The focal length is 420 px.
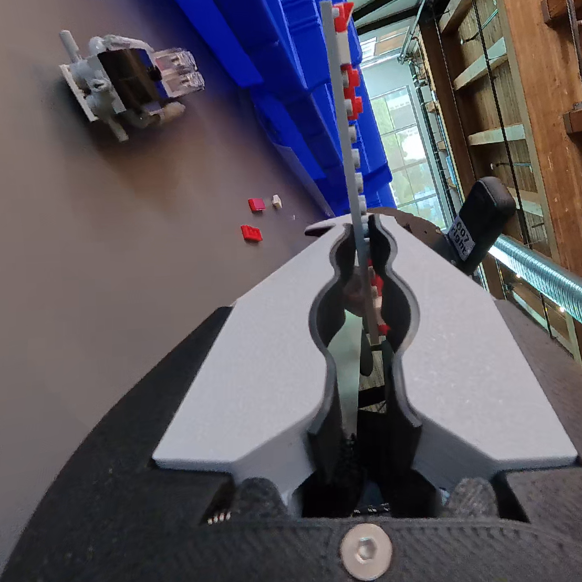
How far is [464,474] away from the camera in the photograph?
6.3 cm

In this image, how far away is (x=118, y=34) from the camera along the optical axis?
0.605ft

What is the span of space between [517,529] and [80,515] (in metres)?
0.06

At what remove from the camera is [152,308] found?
152 millimetres

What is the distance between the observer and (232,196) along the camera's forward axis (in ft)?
0.84

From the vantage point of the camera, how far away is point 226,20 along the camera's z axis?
0.25 metres

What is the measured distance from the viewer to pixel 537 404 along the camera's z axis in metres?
0.07

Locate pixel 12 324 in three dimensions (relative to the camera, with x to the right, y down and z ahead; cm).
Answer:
(-5.7, 0.6, 10.3)

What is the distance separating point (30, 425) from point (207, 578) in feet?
0.21

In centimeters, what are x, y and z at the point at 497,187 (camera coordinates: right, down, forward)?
(18.5, -9.3, 34.4)

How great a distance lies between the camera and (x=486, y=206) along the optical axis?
0.35m

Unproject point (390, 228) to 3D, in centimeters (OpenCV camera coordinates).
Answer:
(3.0, -1.9, 12.0)

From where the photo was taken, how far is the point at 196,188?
0.21m

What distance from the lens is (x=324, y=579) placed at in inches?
1.98
